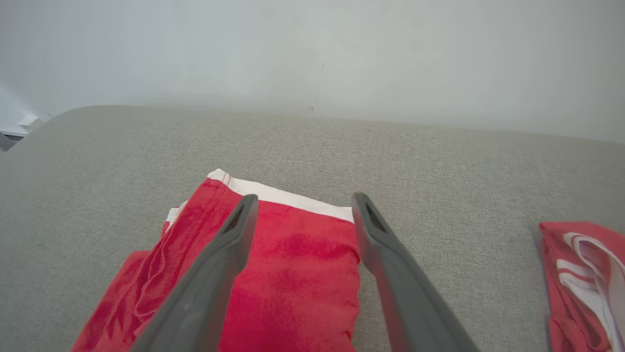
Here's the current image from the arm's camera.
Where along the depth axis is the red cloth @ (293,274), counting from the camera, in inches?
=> 6.5 inches
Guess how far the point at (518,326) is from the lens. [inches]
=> 6.4 inches
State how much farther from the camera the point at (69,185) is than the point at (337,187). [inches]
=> 1.8 inches
